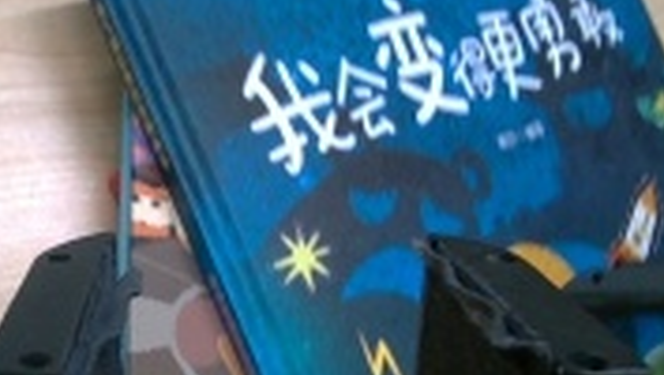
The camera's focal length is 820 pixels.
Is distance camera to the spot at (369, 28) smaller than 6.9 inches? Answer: No
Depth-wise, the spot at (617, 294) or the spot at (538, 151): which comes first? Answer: Looks like the spot at (617, 294).
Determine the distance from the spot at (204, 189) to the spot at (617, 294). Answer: Roughly 4.8 inches.
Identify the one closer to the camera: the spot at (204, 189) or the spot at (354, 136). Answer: That's the spot at (204, 189).
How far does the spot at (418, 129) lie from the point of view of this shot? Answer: About 10.1 inches from the camera.
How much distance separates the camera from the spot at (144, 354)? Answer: Roughly 7.7 inches from the viewpoint.
